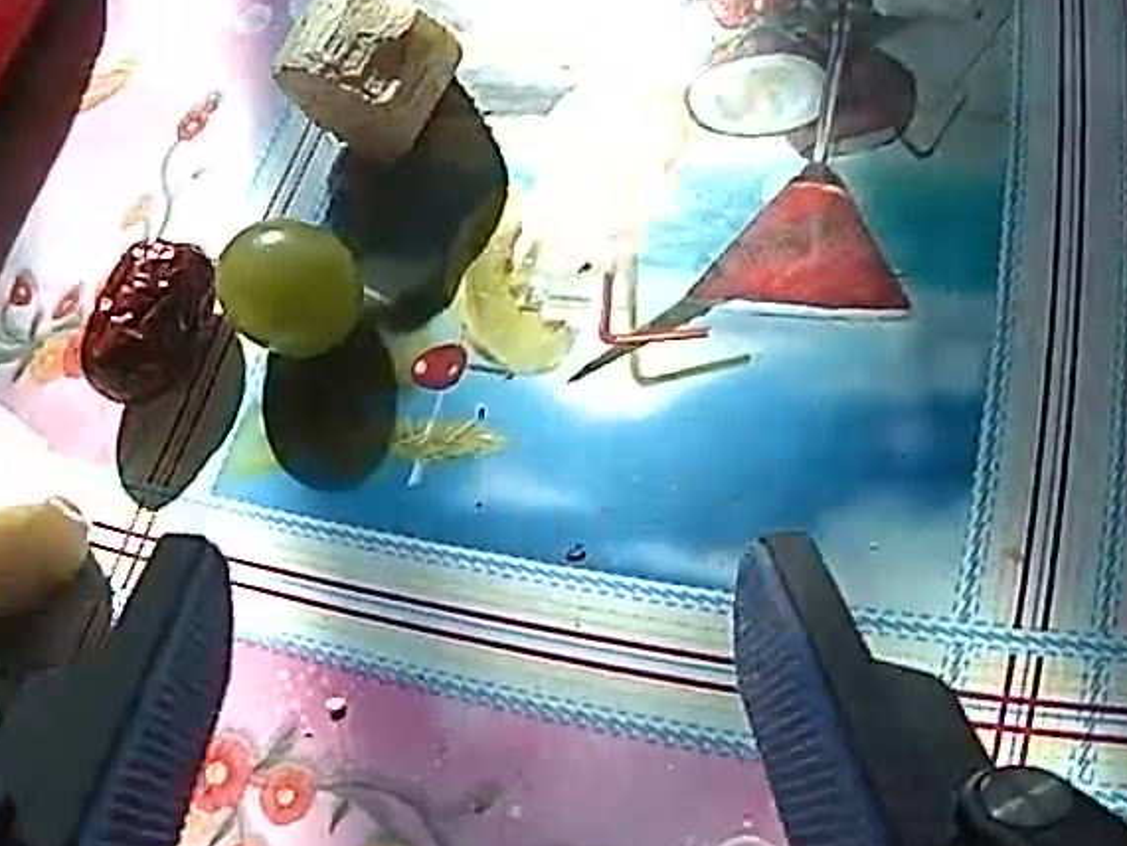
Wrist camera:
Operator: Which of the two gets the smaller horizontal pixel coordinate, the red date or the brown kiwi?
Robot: the red date
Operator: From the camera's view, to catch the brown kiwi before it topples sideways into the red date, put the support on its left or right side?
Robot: left
